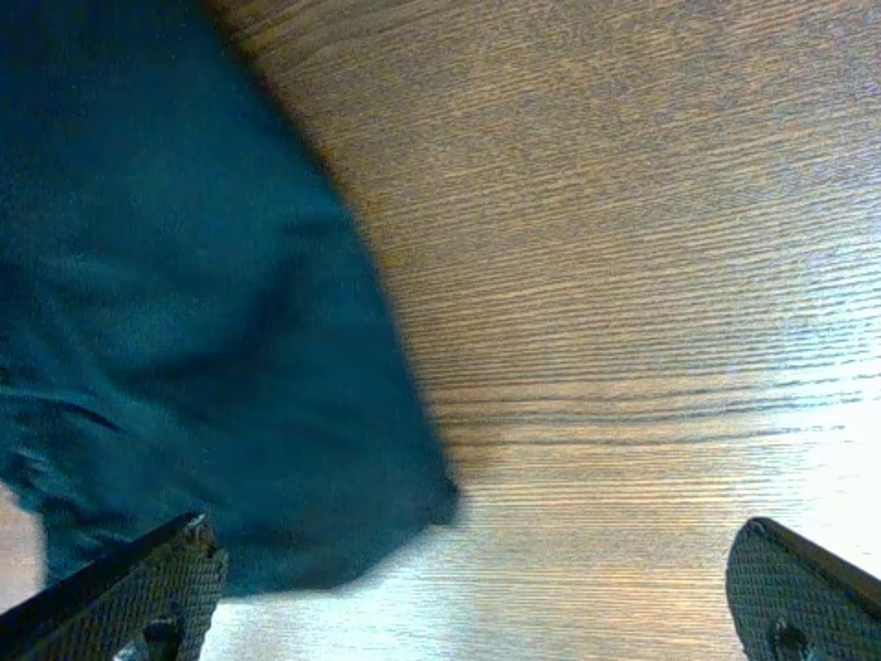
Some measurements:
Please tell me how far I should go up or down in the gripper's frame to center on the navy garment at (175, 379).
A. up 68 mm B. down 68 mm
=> B
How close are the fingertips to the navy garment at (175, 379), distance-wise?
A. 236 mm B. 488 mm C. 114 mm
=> A
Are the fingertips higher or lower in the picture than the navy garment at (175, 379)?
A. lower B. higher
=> A
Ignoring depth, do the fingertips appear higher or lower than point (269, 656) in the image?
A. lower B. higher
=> B
